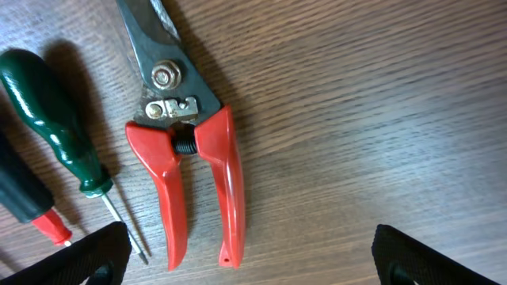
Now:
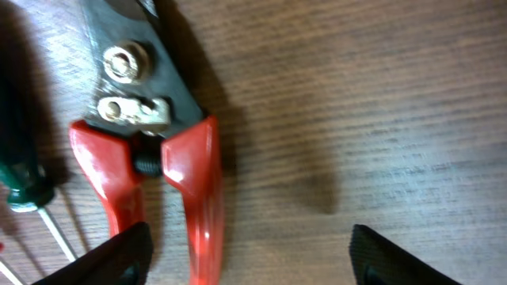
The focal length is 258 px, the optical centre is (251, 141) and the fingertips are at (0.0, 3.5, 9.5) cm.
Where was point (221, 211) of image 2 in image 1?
[241, 176]
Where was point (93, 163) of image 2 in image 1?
[145, 151]
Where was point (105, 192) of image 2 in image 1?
[156, 171]
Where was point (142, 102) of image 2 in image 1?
[178, 101]
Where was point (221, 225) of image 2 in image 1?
[242, 187]
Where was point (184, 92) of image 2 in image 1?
[206, 90]
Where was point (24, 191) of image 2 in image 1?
[92, 180]
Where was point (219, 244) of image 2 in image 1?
[242, 202]
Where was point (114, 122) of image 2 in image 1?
[156, 119]
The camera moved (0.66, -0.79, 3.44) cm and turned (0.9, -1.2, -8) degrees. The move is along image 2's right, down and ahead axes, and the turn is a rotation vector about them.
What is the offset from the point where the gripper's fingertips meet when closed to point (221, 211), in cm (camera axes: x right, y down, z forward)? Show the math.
Match in image 1: (241, 176)
Lens distortion: small
Without the rotation = (241, 176) rotated by (-0.9, 1.2, 8) degrees = (241, 179)
Parallax in y = 179 - 211 = -32 px
Pixels from centre = 179 - 141 = 38 px
Depth = (focal length * move down - pixels from centre * move ahead) / parallax = (258 * (-0.79) - 38 * 3.44) / (-32) = (-203.82 - 130.72) / (-32) = -334.54 / (-32) = 10.5 cm
Right of the camera = (x - centre x) * depth / focal length = (221 - 251) * 10.5 / 258 = -1.2 cm
Down from the camera = (y - centre y) * depth / focal length = (211 - 141) * 10.5 / 258 = 2.8 cm
From the fingertips = (right, down, depth) - fingertips = (-1.2, 2.8, 10.5) - (0.0, 3.5, 9.5) = (-1.2, -0.7, 1.0) cm
Would closing now pinch that exact spot? maybe
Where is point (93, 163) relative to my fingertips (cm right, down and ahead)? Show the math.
Match in image 1: (145, 151)
Lens distortion: small
Without the rotation = (145, 151) rotated by (-0.9, 1.2, 8) degrees = (151, 141)
Parallax in x = 151 - 93 = 58 px
Pixels from centre = 151 - 251 = -100 px
Depth = (focal length * move right - pixels from centre * move ahead) / parallax = (258 * 0.66 - (-100) * 3.44) / 58 = (170.28 - (-344)) / 58 = 514.28 / 58 = 8.9 cm
Right of the camera = (x - centre x) * depth / focal length = (93 - 251) * 8.9 / 258 = -5.5 cm
Down from the camera = (y - centre y) * depth / focal length = (163 - 141) * 8.9 / 258 = 0.8 cm
From the fingertips = (right, down, depth) - fingertips = (-5.5, 0.8, 8.9) - (0.0, 3.5, 9.5) = (-5.5, -2.7, -0.6) cm
Would closing now pinch that exact spot? no
